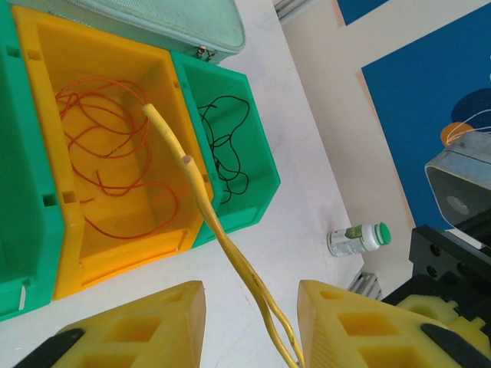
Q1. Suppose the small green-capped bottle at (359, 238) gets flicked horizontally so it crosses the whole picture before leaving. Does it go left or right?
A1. Left.

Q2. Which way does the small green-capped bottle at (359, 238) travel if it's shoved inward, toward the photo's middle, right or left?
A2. Left.

